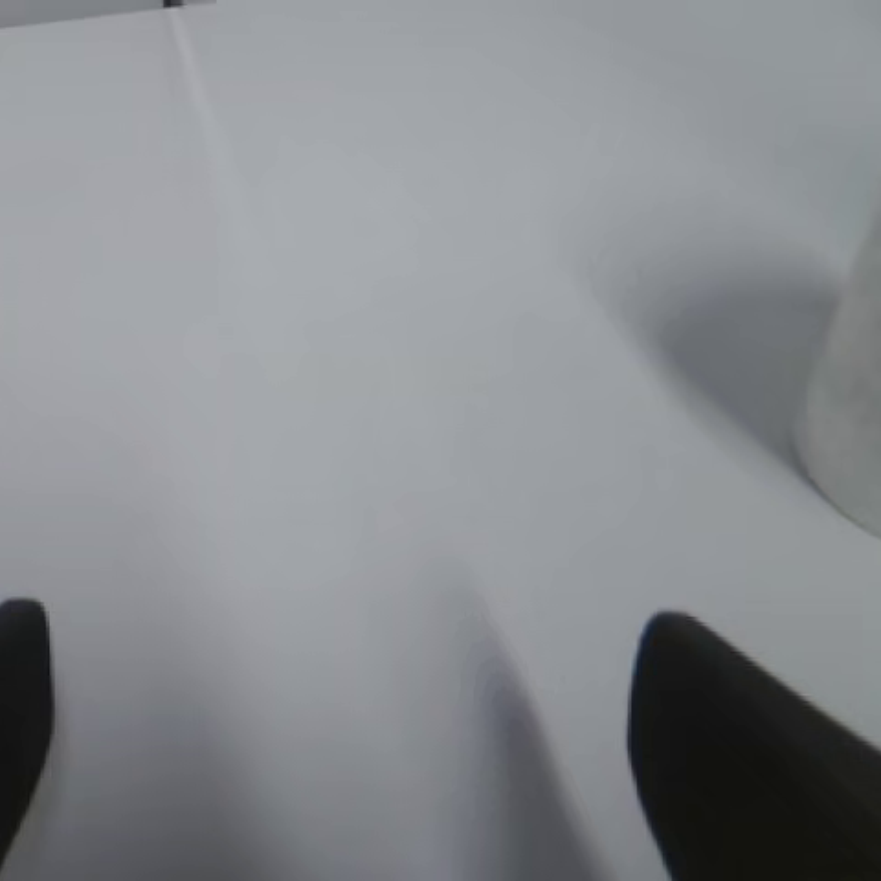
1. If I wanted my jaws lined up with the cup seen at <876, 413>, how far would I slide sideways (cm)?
9.9 cm right.
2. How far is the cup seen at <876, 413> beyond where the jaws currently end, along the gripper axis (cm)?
Approx. 5.9 cm.
